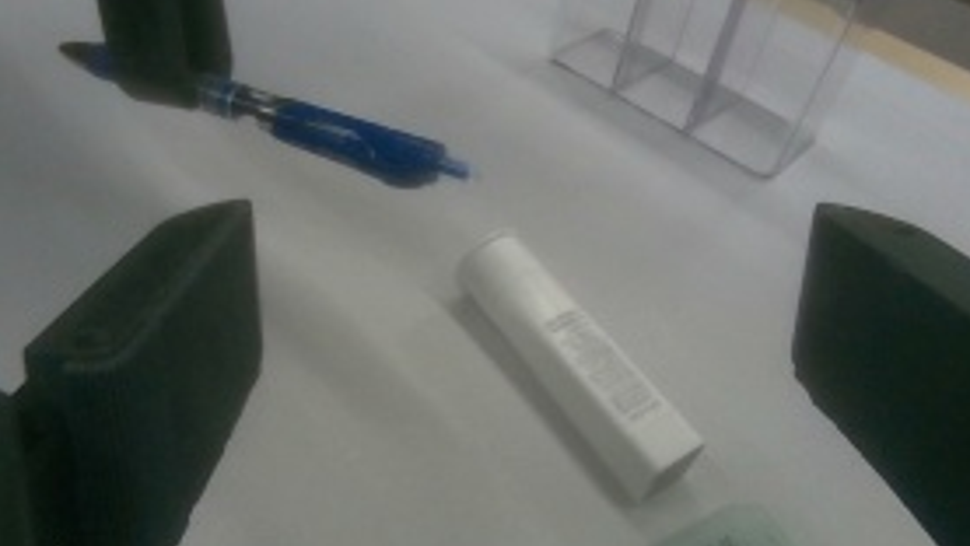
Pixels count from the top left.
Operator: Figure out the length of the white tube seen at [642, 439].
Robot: Approx. 88 mm.
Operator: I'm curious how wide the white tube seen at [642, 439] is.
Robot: Approx. 24 mm.
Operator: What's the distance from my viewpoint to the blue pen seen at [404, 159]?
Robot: Approx. 199 mm.
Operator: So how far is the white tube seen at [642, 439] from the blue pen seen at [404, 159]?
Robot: Approx. 97 mm.
